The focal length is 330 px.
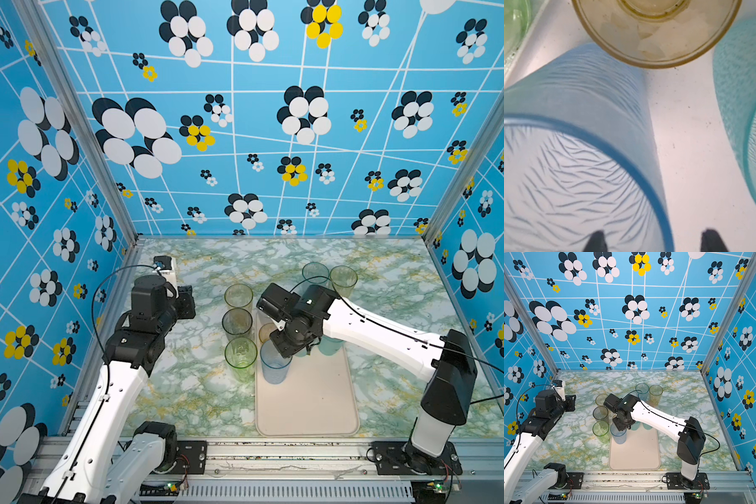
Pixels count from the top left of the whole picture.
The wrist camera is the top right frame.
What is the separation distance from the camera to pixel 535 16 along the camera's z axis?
0.695 feet

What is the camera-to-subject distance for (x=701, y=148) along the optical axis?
0.789 ft

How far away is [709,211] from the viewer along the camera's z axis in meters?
0.26

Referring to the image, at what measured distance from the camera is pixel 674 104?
0.23m

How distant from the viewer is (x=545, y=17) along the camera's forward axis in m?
0.21

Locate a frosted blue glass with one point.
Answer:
(512, 208)

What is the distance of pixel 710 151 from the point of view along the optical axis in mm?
241

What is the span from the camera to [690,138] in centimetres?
23.8
